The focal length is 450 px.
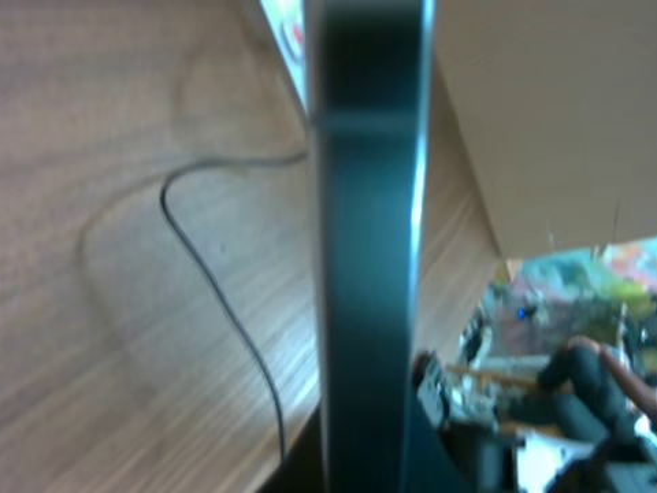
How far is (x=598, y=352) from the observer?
156.8 centimetres

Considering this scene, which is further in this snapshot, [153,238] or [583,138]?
[583,138]

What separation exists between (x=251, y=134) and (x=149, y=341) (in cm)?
21.9

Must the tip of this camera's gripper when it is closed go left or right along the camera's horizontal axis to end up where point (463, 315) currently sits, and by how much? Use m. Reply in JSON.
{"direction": "right", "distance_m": 0.223}

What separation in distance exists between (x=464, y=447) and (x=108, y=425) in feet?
1.062

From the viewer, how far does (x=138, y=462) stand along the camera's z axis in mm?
331

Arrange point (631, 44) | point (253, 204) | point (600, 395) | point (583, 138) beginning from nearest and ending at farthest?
1. point (253, 204)
2. point (631, 44)
3. point (583, 138)
4. point (600, 395)

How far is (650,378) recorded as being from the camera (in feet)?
5.747

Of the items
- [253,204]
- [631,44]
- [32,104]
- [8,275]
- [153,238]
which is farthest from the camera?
[631,44]

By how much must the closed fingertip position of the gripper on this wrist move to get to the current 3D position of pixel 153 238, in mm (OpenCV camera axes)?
(-145, -40, 269)

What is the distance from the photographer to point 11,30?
1.031ft

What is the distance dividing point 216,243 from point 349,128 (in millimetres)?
374

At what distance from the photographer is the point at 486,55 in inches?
29.45

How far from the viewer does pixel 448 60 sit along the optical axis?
2.589ft

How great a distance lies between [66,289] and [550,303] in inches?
95.02

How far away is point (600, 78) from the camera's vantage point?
66.5cm

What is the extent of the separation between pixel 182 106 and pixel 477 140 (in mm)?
600

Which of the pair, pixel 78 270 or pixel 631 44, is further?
pixel 631 44

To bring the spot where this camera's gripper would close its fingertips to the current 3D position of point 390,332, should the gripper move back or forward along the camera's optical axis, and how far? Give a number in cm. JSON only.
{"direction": "back", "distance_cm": 4.0}

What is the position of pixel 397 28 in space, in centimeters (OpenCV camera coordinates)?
(0.7, -2.1, 4.3)

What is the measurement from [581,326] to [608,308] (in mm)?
180

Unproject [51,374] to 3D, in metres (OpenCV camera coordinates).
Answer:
(-0.177, 0.082, 0.301)

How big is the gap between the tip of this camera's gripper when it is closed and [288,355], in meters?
0.364

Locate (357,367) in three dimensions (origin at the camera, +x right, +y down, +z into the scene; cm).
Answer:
(0.4, 1.5, 5.6)

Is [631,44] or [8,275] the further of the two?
[631,44]

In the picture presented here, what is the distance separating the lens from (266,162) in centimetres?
46.3

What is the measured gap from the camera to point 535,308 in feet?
7.645
